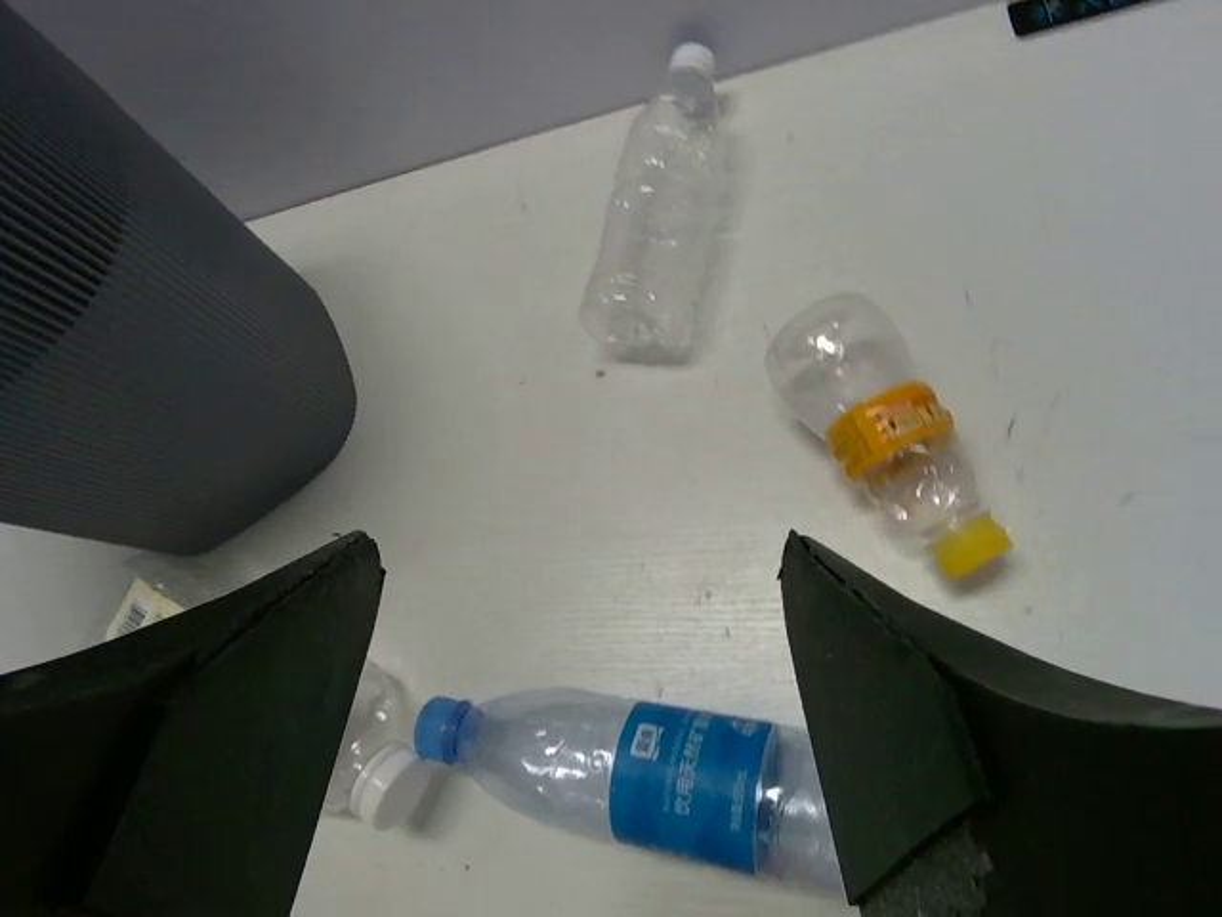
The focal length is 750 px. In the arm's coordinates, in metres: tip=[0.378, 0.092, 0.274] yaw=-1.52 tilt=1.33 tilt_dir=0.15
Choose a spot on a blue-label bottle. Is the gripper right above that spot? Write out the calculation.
Blue-label bottle: at (673, 774)
Spot straight below the gripper: (782, 704)
Offset right in the picture ~ -0.040 m
Offset up in the picture ~ -0.034 m
Picture right, in the arm's axes = (cos(yaw), sin(yaw)) = (cos(-1.52), sin(-1.52)) = (0.051, -0.999)
Picture up, in the arm's axes = (-sin(yaw), cos(yaw)) = (0.999, 0.051)
Move = offset right * picture right + offset up * picture up = -0.040 * (0.051, -0.999) + (-0.034) * (0.999, 0.051) = (-0.036, 0.038) m
New position = tip + move = (0.378, 0.092) + (-0.036, 0.038) = (0.342, 0.130) m
Length of the move = sqrt((-0.036)**2 + 0.038**2) = 0.052 m
Lined up (within 0.02 m)? 0.052 >= 0.02, so no
